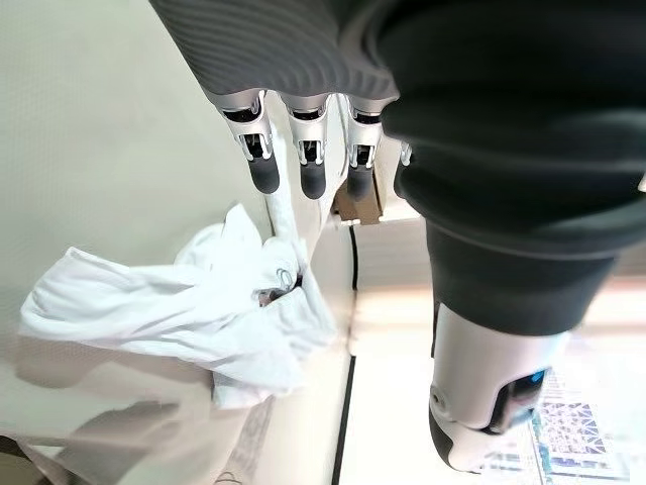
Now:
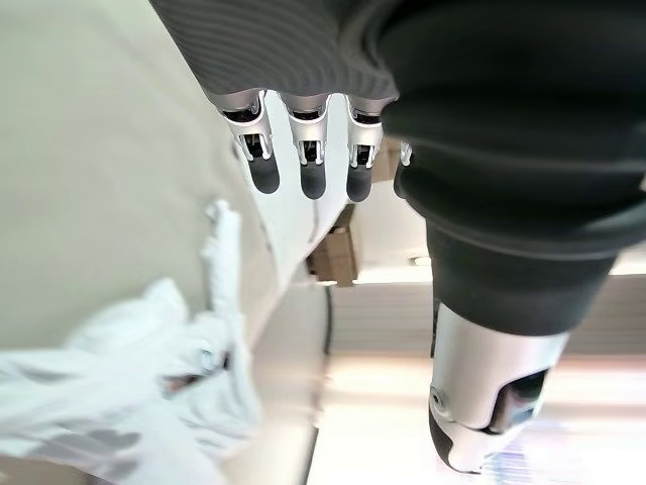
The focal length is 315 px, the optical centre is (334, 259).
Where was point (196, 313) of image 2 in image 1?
[267, 238]
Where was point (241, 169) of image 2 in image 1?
hidden
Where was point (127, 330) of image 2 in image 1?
[221, 249]
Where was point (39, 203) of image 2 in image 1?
[130, 128]
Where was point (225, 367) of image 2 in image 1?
[299, 284]
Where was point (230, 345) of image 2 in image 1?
[300, 265]
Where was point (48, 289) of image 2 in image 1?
[152, 212]
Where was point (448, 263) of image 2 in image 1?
on the gripper
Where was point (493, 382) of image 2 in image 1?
on the gripper
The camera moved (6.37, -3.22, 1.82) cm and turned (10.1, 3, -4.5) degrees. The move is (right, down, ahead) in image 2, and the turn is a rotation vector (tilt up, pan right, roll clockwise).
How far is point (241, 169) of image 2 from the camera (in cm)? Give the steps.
Match in image 1: hidden, so can't triangulate
Depth by eye ≈ 54.1 cm
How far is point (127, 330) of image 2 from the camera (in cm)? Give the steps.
Match in image 1: (221, 249)
Lens distortion: small
Corrected for the turn = (221, 249) rotated by (-10.1, -3, 4.5) degrees = (200, 295)
Disparity in x = 200 − 127 = 73 px
Pixels from centre = 200 − 334 = -134 px
Depth = (focal length × move right − pixels from centre × move ahead) ÷ disparity = (315 × 6.37 − (-134) × 1.82) ÷ 73 = (2006.55 − (-243.88)) ÷ 73 = 2250.43 ÷ 73 = 30.8 cm
